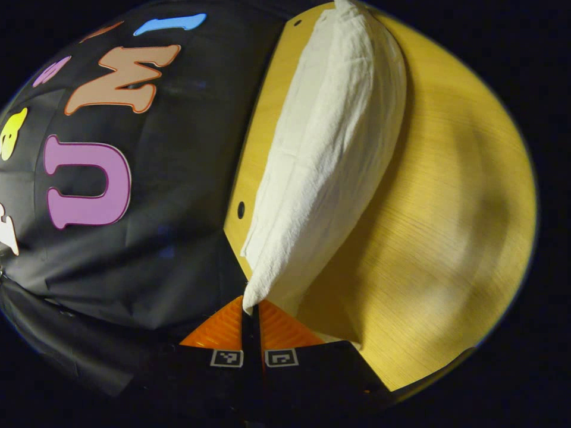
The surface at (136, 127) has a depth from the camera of 327 mm.
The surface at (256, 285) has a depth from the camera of 112 mm.
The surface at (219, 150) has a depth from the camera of 518 mm.
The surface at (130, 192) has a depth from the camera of 387 mm.
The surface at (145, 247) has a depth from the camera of 461 mm.
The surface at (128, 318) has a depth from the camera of 423 mm.
